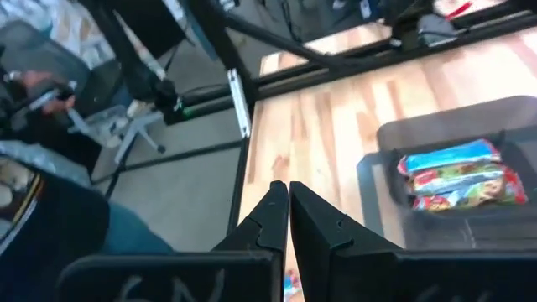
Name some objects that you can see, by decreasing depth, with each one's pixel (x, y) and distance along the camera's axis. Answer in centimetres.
black metal frame: [498, 20], 52.0 cm
colorful snack package: [480, 150], 38.3 cm
colorful snack package: [441, 179], 37.5 cm
colorful snack package: [508, 189], 33.9 cm

